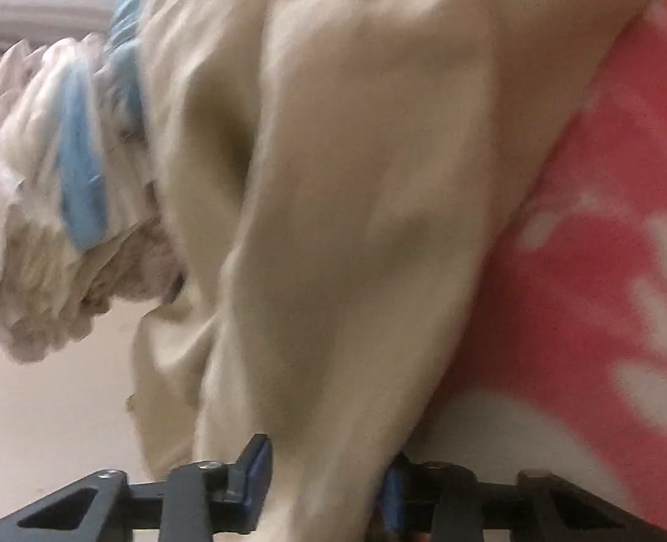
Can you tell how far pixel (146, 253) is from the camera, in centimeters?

47.0

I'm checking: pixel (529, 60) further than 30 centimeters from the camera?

No.

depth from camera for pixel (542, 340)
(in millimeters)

112

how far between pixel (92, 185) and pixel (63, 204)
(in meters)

0.032

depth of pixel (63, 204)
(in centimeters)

37.2

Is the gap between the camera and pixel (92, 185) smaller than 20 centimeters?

No.

